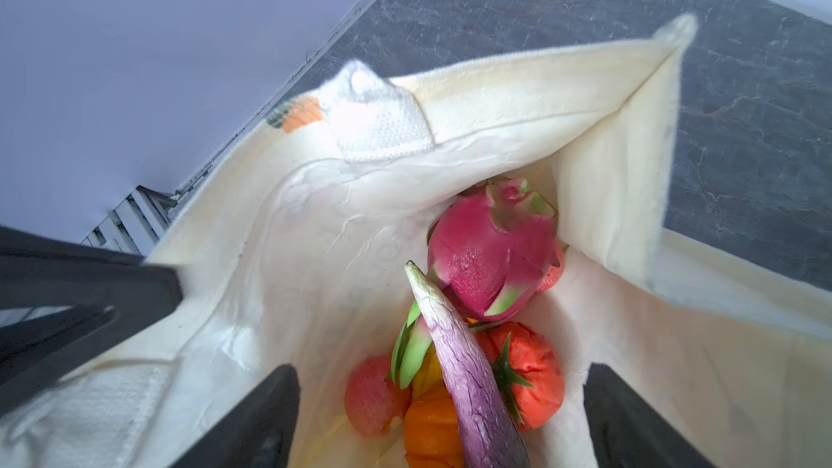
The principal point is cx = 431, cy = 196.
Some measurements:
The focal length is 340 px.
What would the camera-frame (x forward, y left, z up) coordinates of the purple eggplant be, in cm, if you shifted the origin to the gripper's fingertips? (12.2, -2.3, -7.3)
